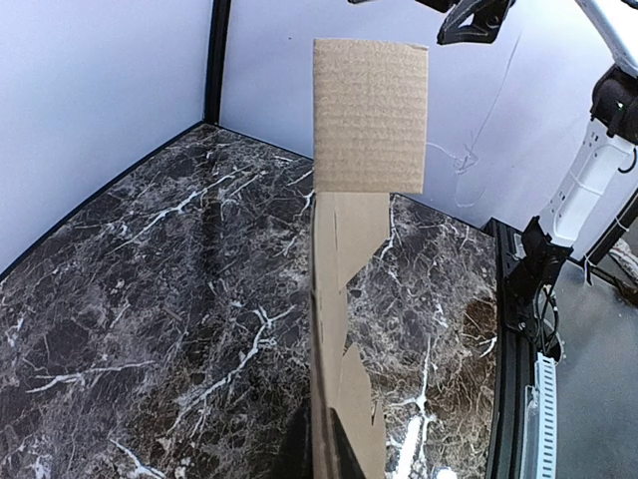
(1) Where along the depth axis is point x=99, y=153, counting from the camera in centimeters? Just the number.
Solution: 51.5
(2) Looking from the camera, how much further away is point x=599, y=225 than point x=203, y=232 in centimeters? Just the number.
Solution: 8.8
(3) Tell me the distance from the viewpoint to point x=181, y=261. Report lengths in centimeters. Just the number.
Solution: 46.1
